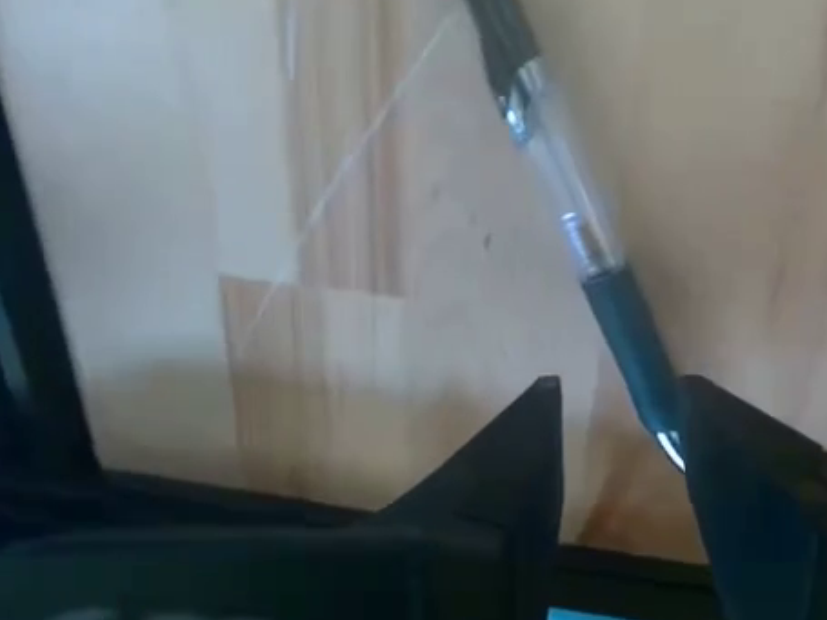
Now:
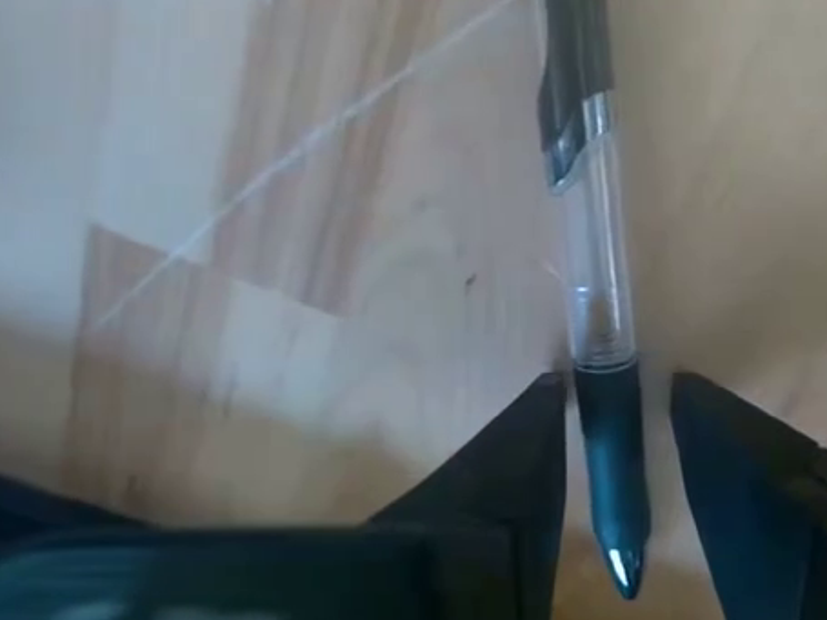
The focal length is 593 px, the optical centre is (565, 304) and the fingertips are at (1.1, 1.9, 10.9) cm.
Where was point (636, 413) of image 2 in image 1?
[646, 315]
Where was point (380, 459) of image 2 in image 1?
[461, 405]
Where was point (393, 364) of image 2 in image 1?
[453, 324]
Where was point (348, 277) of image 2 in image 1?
[399, 264]
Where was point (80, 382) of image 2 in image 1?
[239, 398]
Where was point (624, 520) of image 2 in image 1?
[662, 408]
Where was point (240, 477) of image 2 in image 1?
[363, 446]
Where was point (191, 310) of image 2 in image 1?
[298, 321]
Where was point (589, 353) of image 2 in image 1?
[587, 267]
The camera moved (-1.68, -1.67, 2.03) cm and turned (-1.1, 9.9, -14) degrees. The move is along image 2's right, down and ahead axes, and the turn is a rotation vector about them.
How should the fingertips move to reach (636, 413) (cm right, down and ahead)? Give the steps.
Same point in image 1: (646, 315)
Lens distortion: small
Without the rotation = (646, 315) rotated by (1.1, -9.9, 14) degrees = (540, 310)
Parallax in y = 310 − 413 = -103 px
Pixels from centre = 310 − 304 = 6 px
Depth = (focal length × move down − pixels from centre × move ahead) ÷ parallax = (593 × (-1.67) − 6 × 2.03) ÷ (-103) = (-990.31 − 12.18) ÷ (-103) = -1002.49 ÷ (-103) = 9.7 cm
Right of the camera = (x − centre x) × depth ÷ focal length = (636 − 565) × 9.7 ÷ 593 = 1.2 cm
Down from the camera = (y − centre y) × depth ÷ focal length = (413 − 304) × 9.7 ÷ 593 = 1.8 cm
From the fingertips = (right, down, depth) − fingertips = (1.2, 1.8, 9.7) − (1.1, 1.9, 10.9) = (0.1, -0.1, -1.2) cm
Between the fingers? yes
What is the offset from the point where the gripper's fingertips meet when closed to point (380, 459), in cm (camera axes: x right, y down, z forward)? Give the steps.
Same point in image 1: (461, 405)
Lens distortion: small
Without the rotation = (461, 405) rotated by (1.1, -9.9, 14) degrees = (331, 356)
Parallax in y = 356 − 459 = -103 px
Pixels from centre = 356 − 304 = 52 px
Depth = (focal length × move down − pixels from centre × move ahead) ÷ parallax = (593 × (-1.67) − 52 × 2.03) ÷ (-103) = (-990.31 − 105.56) ÷ (-103) = -1095.87 ÷ (-103) = 10.6 cm
Right of the camera = (x − centre x) × depth ÷ focal length = (380 − 565) × 10.6 ÷ 593 = -3.3 cm
Down from the camera = (y − centre y) × depth ÷ focal length = (459 − 304) × 10.6 ÷ 593 = 2.8 cm
From the fingertips = (right, down, depth) − fingertips = (-3.3, 2.8, 10.6) − (1.1, 1.9, 10.9) = (-4.4, 0.9, -0.3) cm
Between the fingers? maybe
